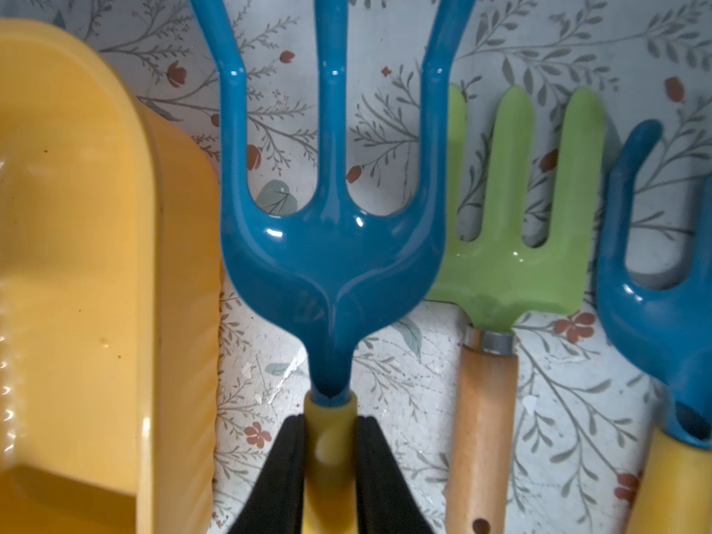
measured depth of the spot at pixel (490, 32) (cm) ... 14
the spot at pixel (618, 86) depth value (cm) ... 13
depth to the spot at pixel (295, 34) (cm) ... 14
viewer distance to the spot at pixel (678, 279) (cm) ... 14
the spot at pixel (597, 430) to the spot at pixel (459, 159) straight line (cm) ... 13
real distance the spot at pixel (387, 386) to the spot at pixel (295, 34) (cm) ... 17
est. distance the spot at pixel (678, 279) to the spot at pixel (618, 86) (cm) ... 8
